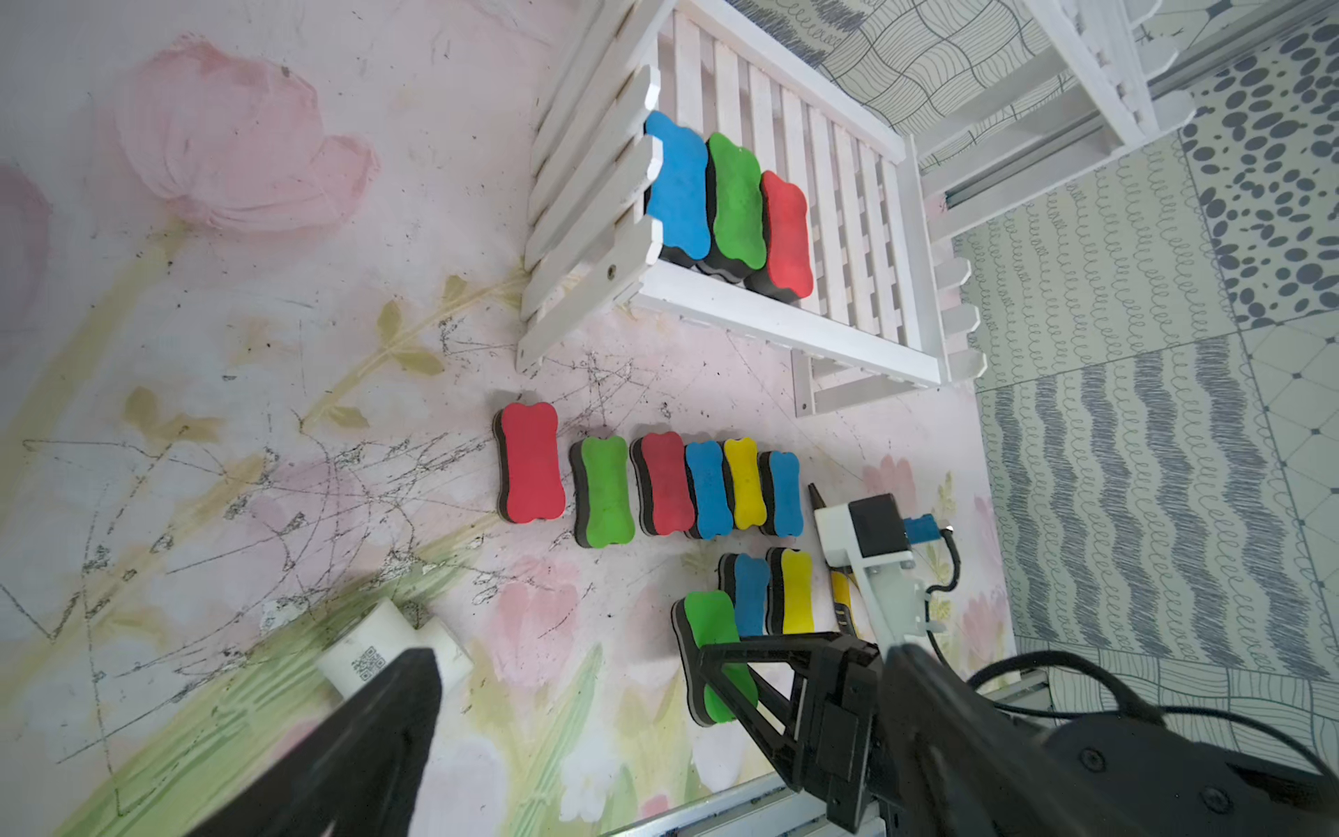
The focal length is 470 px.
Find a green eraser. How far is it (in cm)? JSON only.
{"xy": [607, 524], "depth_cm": 31.9}
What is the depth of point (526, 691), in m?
0.29
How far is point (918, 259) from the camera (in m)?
0.39
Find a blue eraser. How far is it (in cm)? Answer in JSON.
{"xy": [704, 457], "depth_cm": 37.8}
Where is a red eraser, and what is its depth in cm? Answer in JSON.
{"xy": [532, 498], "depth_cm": 29.4}
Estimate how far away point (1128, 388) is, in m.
0.63
